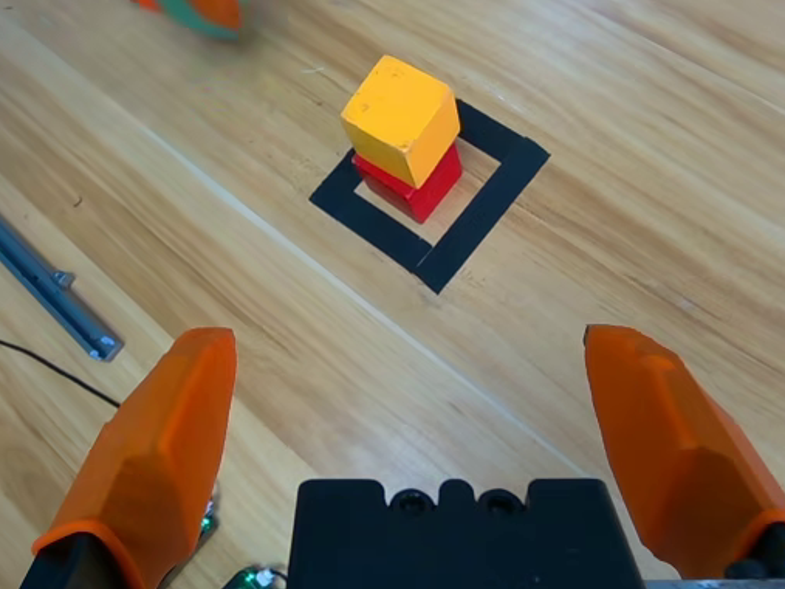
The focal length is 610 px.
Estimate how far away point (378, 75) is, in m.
0.288
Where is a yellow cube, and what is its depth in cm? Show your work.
Position in the image: (398, 118)
Edge pixels: (358, 90), (447, 150)
Size in pixels = sqrt((447 - 358)^2 + (150 - 90)^2) = 107 px
Actual size ≈ 5.2 cm
Distance = focal length * actual size / size in pixels = 610 * 5.2 / 107 = 29.6 cm
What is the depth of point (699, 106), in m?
0.330
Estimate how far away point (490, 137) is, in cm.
35.4
